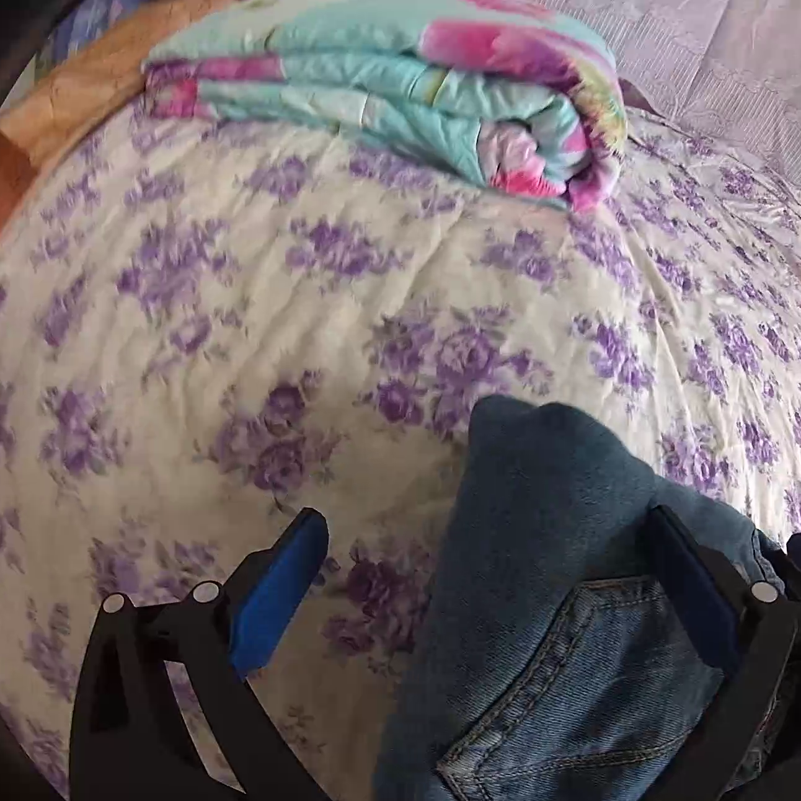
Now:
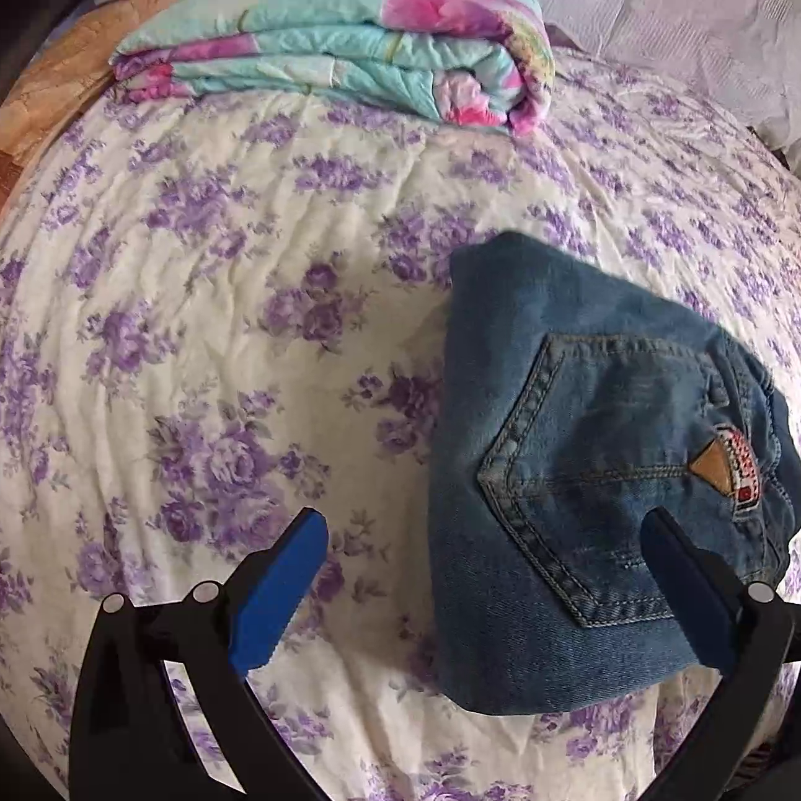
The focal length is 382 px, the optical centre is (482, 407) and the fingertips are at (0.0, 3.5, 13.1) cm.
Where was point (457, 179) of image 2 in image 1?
[490, 269]
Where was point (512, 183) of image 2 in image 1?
[560, 281]
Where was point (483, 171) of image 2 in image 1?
[527, 260]
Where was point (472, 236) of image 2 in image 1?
[494, 361]
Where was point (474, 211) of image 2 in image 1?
[504, 320]
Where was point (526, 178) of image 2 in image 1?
[578, 274]
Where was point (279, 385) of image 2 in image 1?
[220, 541]
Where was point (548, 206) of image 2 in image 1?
[602, 317]
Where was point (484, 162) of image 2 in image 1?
[530, 247]
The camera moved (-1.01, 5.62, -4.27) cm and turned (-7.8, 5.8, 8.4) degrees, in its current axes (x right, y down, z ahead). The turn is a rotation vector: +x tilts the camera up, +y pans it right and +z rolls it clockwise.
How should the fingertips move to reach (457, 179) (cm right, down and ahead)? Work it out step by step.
In image 1: (490, 269)
Lens distortion: too large to triangulate
Estimated depth ≈ 22.2 cm
Right of the camera ≈ -1.7 cm
Down from the camera ≈ -15.2 cm
Offset = (right, down, depth) - fingertips = (-1.7, -15.2, 22.2) - (0.0, 3.5, 13.1) = (-1.7, -18.7, 9.1) cm
Between the fingers? no
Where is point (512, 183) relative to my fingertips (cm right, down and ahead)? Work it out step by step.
In image 1: (560, 281)
Lens distortion: too large to triangulate
Estimated depth ≈ 23.7 cm
Right of the camera ≈ 2.1 cm
Down from the camera ≈ -15.8 cm
Offset = (right, down, depth) - fingertips = (2.1, -15.8, 23.7) - (0.0, 3.5, 13.1) = (2.1, -19.3, 10.6) cm
Between the fingers? no
